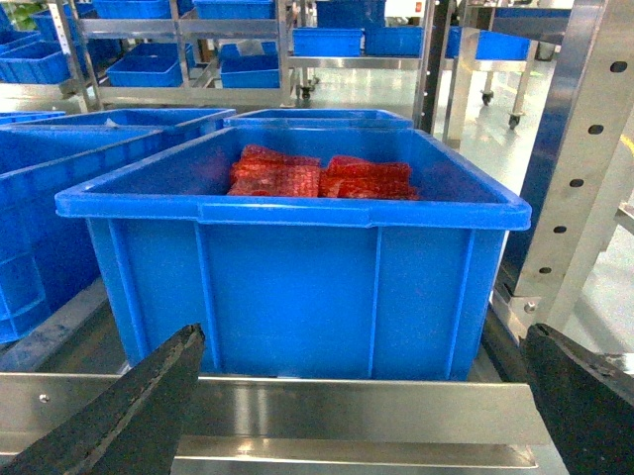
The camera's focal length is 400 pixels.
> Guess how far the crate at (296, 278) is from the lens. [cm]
30.4 cm
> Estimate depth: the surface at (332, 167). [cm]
63.2 cm
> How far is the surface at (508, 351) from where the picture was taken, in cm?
36.8 cm
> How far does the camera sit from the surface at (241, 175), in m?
0.653 m
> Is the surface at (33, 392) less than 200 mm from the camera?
No
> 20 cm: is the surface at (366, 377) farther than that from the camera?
Yes
